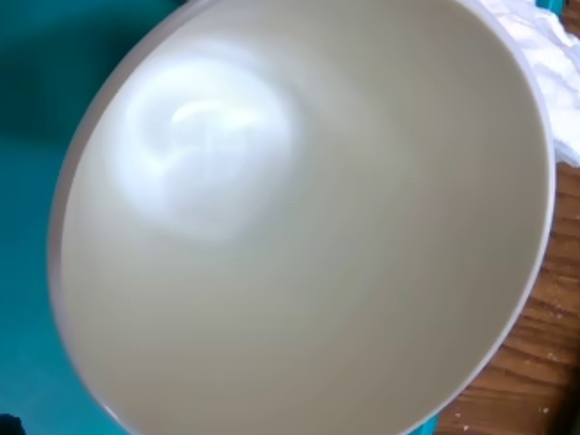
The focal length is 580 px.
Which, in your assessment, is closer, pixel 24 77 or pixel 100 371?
pixel 100 371

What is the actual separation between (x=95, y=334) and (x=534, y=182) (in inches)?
2.78

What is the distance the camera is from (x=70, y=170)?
0.220 feet

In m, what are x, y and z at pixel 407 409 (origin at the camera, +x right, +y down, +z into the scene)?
(0.020, 0.033, 0.097)

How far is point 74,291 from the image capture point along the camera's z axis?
0.074 metres

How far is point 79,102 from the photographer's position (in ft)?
0.472

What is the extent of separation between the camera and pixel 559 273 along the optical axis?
22.3 centimetres

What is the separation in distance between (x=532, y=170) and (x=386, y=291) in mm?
36

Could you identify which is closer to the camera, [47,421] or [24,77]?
[24,77]

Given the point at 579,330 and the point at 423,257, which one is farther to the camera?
the point at 579,330

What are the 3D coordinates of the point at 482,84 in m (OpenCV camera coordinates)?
(0.030, -0.020, 0.089)

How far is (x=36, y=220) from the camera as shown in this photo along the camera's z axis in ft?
0.486

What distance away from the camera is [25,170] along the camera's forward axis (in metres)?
0.144

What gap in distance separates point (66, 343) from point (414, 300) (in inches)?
2.49

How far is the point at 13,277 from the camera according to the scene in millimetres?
150

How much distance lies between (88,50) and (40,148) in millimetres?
27

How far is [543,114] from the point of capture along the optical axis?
86 millimetres

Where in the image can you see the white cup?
(306, 227)
